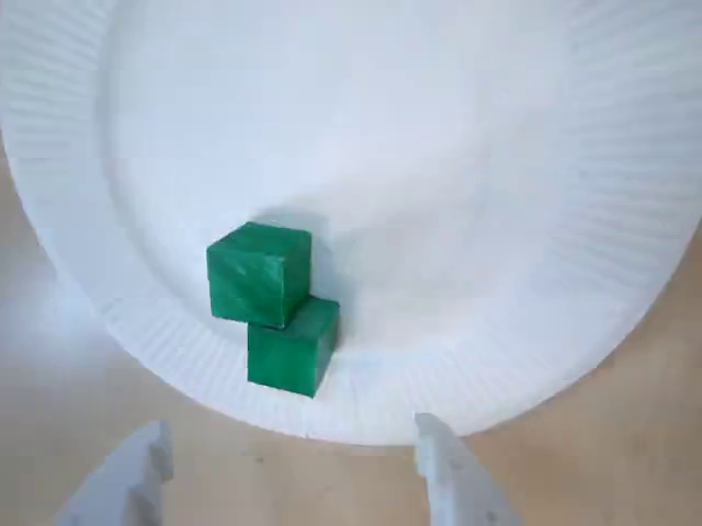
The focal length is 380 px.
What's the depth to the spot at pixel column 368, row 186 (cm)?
Close to 12.5 cm.
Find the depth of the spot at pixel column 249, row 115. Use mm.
125 mm.
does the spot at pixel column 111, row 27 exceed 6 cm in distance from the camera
Yes
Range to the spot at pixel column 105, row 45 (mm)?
Looks like 125 mm.
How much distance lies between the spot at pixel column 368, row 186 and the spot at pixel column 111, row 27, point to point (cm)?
9.7 cm
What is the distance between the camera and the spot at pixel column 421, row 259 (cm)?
Its depth is about 13.0 cm.
